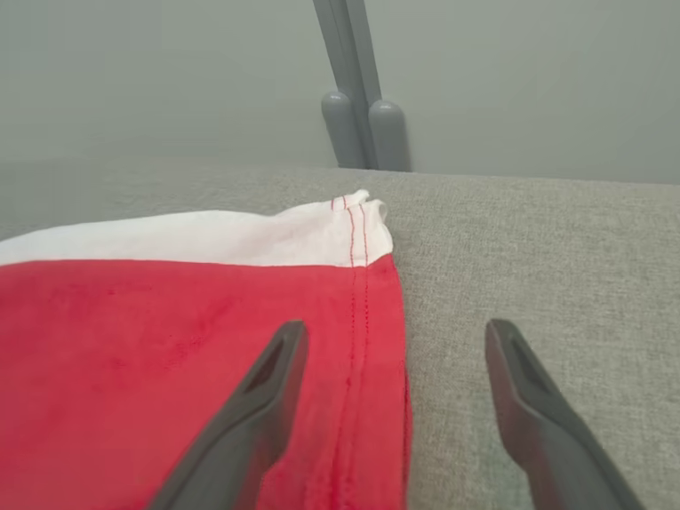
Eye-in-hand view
extra depth of the wall post at 354,52 over pixel 517,263 - 13.9 inches
pixel 536,100 depth from viewpoint - 17.7 inches
3D dist the wall post at 354,52 to pixel 217,94 - 8.2 inches
depth of pixel 146,31 - 23.0 inches
direct distance pixel 4,98–pixel 536,100 - 32.4 inches
camera depth of pixel 278,27 - 20.3 inches
true distance pixel 508,348 to pixel 517,263 - 3.2 inches
farther target (pixel 4,98, pixel 508,348) - pixel 4,98
